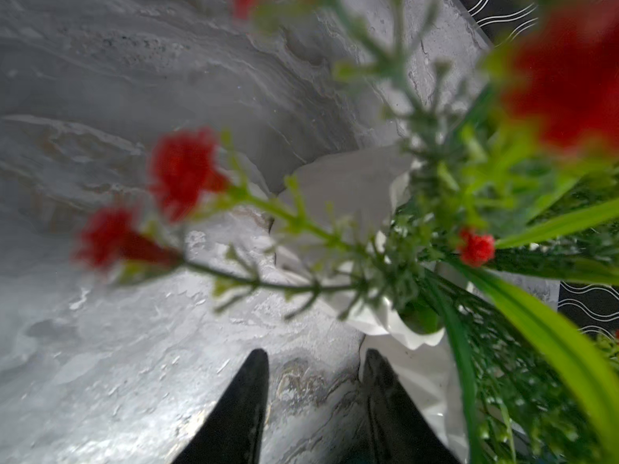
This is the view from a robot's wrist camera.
the point at (333, 109) depth (from camera):
17.5 cm
the point at (158, 353) camera range:
13.0 cm
the point at (273, 436) behind the point at (129, 398) (depth):
4.7 cm
closer one (the point at (202, 41), the point at (39, 339)):
the point at (39, 339)
